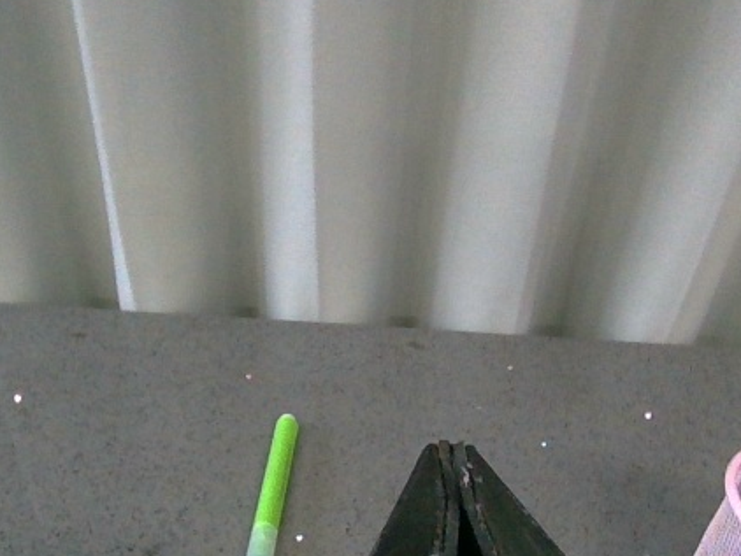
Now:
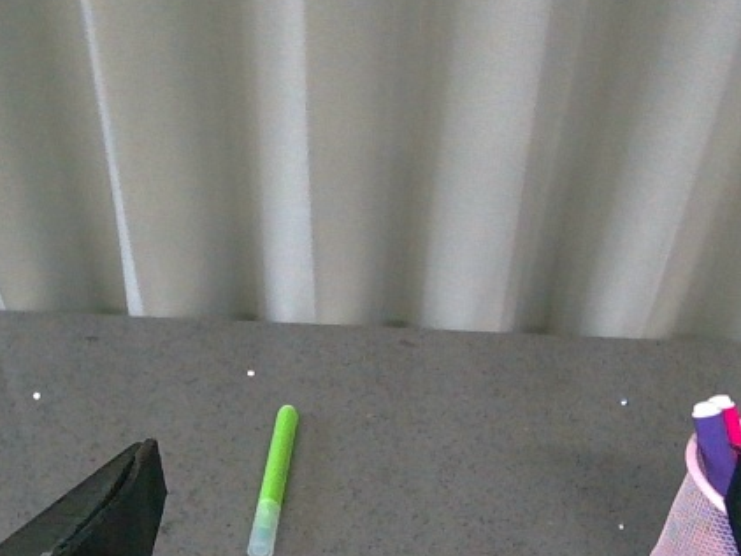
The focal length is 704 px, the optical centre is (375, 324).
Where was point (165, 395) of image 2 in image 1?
[156, 400]
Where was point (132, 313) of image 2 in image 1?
[123, 307]
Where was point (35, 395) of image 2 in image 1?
[17, 398]
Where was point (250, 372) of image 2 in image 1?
[248, 375]
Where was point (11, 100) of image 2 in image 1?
out of view
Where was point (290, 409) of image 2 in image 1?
[290, 419]
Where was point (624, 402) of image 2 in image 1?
[648, 415]
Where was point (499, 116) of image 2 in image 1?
[522, 104]
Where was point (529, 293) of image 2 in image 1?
[547, 294]
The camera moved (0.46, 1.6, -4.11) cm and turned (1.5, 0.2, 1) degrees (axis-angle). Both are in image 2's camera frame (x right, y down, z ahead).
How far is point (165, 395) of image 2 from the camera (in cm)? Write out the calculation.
Match in image 1: (156, 400)
Lens distortion: small
Corrected for the turn = (156, 400) rotated by (-1.5, -0.2, -1) degrees = (154, 423)
Shift in y = 423 - 395 = 28 px
Pixels from centre = 423 - 324 = 99 px
Depth = (focal length × move down - pixels from centre × move ahead) / shift = (704 × 1.6 - 99 × (-4.11)) / 28 = (1126.4 - (-406.89)) / 28 = 1533.29 / 28 = 54.8 cm
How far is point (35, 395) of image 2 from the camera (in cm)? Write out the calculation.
Match in image 1: (17, 398)
Lens distortion: small
Corrected for the turn = (17, 398) rotated by (-1.5, -0.2, -1) degrees = (14, 423)
Shift in y = 423 - 395 = 28 px
Pixels from centre = 423 - 324 = 99 px
Depth = (focal length × move down - pixels from centre × move ahead) / shift = (704 × 1.6 - 99 × (-4.11)) / 28 = (1126.4 - (-406.89)) / 28 = 1533.29 / 28 = 54.8 cm
